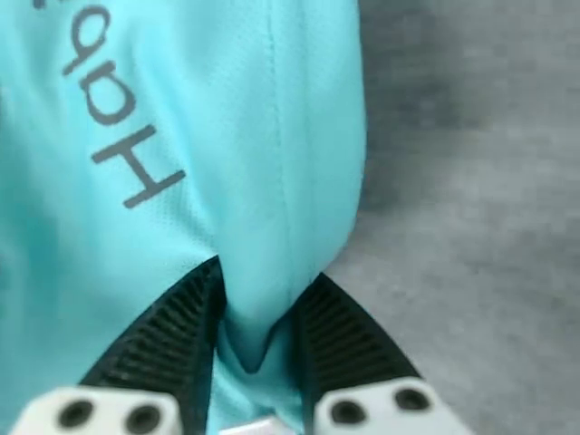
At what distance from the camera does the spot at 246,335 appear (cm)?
11.5
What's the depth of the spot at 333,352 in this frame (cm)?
9.0
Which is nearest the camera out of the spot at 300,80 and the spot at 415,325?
spot at 300,80
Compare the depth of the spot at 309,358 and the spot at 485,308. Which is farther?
spot at 485,308
